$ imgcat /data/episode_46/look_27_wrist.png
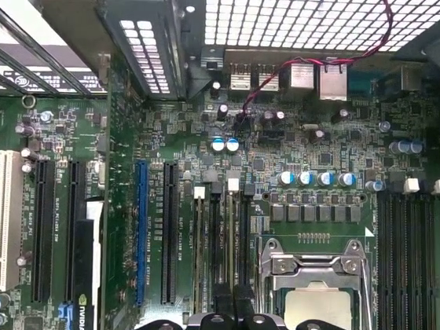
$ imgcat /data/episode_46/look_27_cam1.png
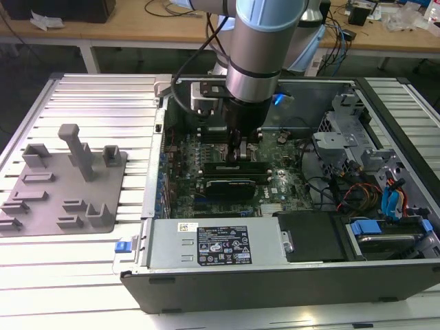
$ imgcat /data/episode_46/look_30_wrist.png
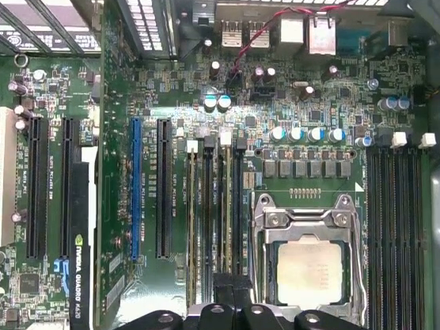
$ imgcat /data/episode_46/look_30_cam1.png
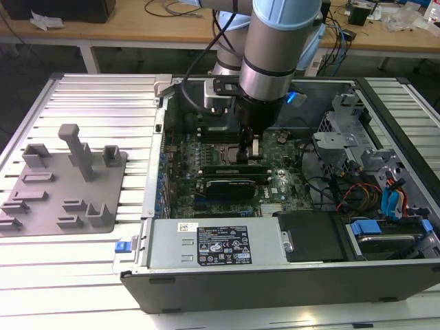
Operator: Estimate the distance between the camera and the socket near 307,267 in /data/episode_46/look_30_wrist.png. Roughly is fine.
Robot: The socket near 307,267 in /data/episode_46/look_30_wrist.png sits about 8 inches away.
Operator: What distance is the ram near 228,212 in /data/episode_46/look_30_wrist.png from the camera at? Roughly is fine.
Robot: It's roughly 8 inches from the lens.
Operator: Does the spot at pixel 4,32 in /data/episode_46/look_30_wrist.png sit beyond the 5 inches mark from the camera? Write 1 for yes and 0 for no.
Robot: 1
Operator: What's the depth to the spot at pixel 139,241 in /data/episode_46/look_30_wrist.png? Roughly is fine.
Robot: Approximately 8 inches.
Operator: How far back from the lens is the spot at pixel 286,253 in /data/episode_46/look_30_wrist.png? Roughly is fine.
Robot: Somewhere near 8 inches.
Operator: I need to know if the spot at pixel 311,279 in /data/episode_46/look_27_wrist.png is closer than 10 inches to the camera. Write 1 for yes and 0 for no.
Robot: 1
